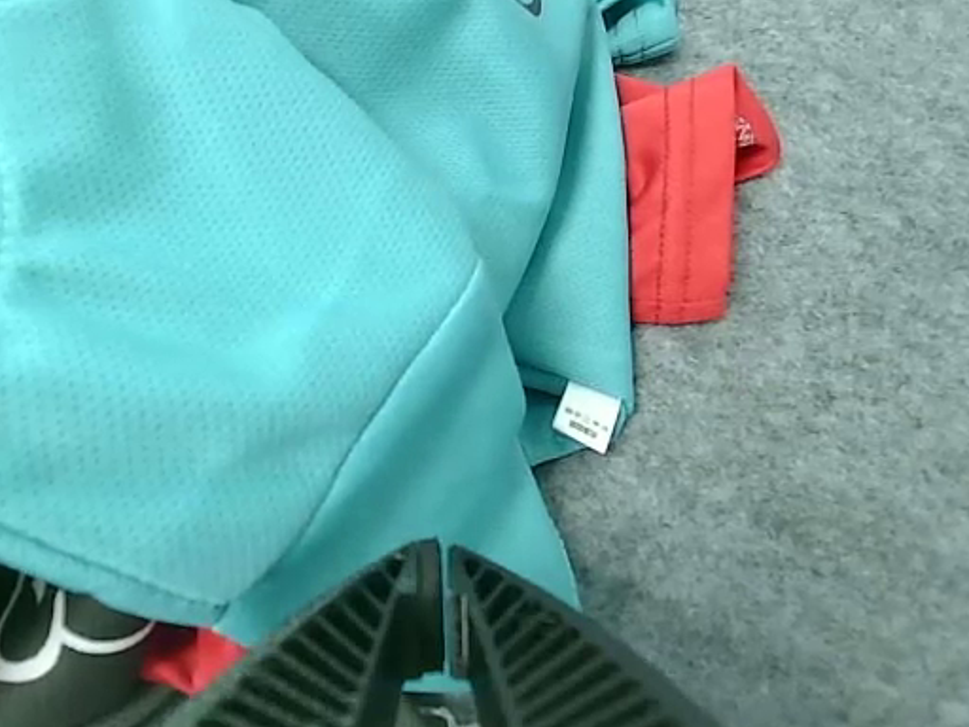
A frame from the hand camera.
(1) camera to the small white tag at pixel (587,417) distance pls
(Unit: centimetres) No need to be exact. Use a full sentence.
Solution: Seen from the camera, the small white tag at pixel (587,417) lies at a depth of 19 cm.
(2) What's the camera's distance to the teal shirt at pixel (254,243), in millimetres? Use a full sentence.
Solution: The teal shirt at pixel (254,243) lies at roughly 124 mm from the camera.
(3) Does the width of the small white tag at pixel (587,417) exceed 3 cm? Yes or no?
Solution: No.
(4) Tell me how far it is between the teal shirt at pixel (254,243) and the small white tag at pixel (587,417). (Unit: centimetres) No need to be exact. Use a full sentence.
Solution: From the teal shirt at pixel (254,243) to the small white tag at pixel (587,417) it is 9 cm.
